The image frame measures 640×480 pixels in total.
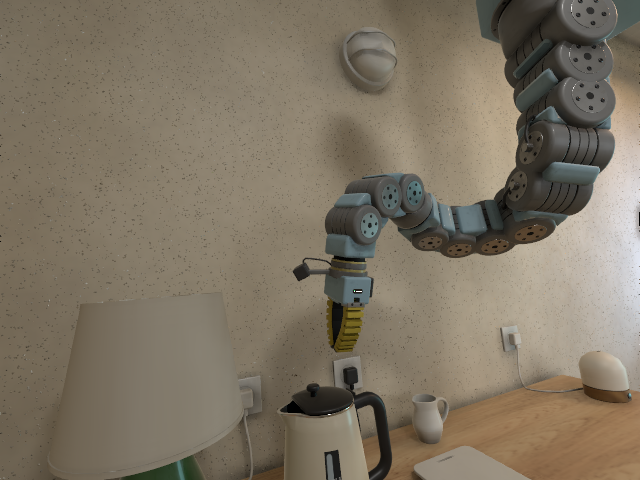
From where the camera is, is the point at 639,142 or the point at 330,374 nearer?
the point at 330,374

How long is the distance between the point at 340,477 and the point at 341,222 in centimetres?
39.9

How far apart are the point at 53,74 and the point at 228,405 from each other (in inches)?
31.28

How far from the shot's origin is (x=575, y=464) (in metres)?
0.636

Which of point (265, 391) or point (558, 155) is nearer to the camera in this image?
point (558, 155)

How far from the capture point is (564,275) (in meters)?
1.281

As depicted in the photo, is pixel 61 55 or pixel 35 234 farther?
pixel 61 55

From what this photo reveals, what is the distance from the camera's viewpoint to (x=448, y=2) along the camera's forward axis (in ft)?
4.149

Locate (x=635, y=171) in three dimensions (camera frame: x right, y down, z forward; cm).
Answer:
(177.9, -38.6, 169.2)

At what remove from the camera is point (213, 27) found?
832 mm

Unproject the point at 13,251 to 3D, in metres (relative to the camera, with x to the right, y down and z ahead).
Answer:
(-0.605, 0.023, 0.592)

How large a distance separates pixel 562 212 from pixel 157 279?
828 millimetres

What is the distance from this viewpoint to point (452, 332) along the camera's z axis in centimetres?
99.2

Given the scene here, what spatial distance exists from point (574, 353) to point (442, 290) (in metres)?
0.728

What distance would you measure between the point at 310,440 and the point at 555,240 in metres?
1.354

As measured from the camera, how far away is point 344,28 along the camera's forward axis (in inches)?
40.05

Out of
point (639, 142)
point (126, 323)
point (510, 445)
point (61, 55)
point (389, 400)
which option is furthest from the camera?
point (639, 142)

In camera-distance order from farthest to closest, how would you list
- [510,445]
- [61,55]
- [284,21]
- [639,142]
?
[639,142] > [284,21] > [510,445] > [61,55]

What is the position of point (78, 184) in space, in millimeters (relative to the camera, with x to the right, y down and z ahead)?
(-524, -120, 651)

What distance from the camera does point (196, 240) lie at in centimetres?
72.7

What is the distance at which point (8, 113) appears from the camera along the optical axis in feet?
2.044

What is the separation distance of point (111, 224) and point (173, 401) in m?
0.457

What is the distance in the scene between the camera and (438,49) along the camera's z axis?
1190mm
